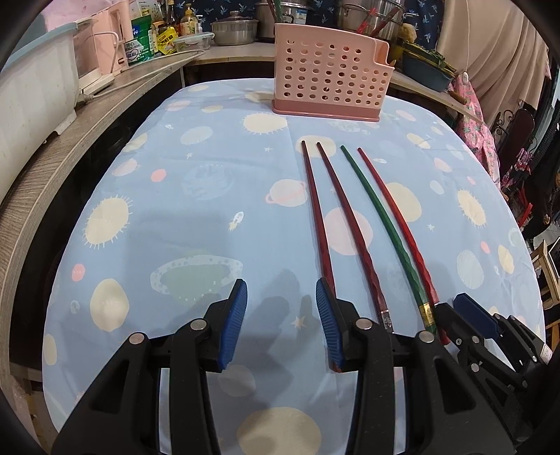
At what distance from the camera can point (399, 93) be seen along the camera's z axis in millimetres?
576

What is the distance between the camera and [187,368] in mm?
53

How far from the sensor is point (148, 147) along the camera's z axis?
0.242 m

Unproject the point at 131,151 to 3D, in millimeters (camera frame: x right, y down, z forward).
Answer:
(-213, -107, 238)

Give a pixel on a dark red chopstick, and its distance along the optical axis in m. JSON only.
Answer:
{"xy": [315, 213], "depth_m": 0.189}

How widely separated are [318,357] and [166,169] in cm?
23.8

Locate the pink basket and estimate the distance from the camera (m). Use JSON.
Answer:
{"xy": [329, 77], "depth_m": 0.250}

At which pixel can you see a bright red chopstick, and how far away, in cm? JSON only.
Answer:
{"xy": [403, 224], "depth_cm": 18.6}

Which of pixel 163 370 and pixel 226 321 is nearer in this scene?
pixel 226 321

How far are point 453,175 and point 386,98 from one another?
0.904ft

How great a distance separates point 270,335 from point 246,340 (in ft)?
0.054

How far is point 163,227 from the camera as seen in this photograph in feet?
0.569

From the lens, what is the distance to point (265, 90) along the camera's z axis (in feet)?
1.172

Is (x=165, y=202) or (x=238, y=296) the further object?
(x=165, y=202)

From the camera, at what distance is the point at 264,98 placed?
13.02 inches

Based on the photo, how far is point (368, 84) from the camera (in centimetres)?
25.8

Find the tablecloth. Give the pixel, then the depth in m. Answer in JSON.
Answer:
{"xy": [209, 195], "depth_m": 0.196}

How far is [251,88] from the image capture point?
1.197 feet

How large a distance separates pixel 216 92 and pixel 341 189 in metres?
0.327

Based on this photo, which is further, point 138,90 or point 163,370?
point 138,90

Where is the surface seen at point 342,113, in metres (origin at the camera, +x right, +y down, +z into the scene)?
(0.099, -0.181, 0.300)
